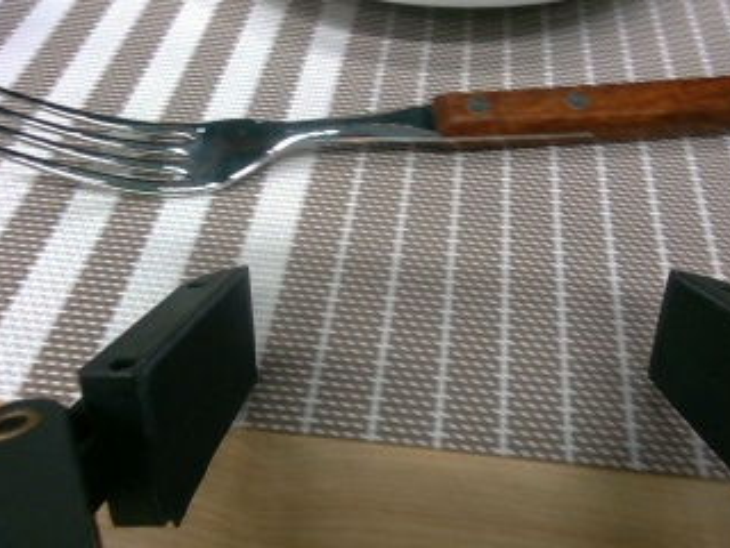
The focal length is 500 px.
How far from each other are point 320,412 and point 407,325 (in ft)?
0.08

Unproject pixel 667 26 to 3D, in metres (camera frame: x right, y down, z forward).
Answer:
(0.102, -0.084, 0.158)

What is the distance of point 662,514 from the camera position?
87 mm

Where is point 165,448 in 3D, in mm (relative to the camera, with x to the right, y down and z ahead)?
(-25, 22, 65)

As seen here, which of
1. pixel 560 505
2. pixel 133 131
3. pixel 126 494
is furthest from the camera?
pixel 133 131

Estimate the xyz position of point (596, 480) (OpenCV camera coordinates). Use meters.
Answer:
(0.044, 0.039, 0.090)

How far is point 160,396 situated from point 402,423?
0.05m

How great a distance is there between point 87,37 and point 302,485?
0.15 metres

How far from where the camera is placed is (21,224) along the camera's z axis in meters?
0.12

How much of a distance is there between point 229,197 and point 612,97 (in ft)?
0.34

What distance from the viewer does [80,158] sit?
13.4 centimetres

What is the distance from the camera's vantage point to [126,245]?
0.394 feet

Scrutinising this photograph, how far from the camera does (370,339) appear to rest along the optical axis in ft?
0.35

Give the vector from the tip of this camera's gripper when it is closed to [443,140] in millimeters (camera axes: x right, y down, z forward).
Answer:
(3, -41, 15)

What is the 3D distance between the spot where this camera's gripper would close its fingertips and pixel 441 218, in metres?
0.02

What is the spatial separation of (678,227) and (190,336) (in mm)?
115

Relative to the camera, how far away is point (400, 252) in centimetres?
11.7

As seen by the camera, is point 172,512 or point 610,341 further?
point 610,341

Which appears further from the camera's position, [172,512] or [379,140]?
[379,140]

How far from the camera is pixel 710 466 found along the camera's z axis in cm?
9.0

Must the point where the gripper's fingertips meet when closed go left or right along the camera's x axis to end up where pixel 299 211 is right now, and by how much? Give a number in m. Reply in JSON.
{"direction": "left", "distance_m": 0.033}

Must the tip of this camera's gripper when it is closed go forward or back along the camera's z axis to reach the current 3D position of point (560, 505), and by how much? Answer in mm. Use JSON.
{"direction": "back", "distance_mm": 23}

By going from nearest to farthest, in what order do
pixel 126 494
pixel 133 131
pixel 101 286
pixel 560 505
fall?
pixel 126 494, pixel 560 505, pixel 101 286, pixel 133 131

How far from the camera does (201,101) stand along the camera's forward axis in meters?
0.14

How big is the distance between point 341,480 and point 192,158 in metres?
0.09

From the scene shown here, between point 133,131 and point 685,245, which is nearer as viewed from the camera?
point 685,245

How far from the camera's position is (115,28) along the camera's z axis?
161 millimetres
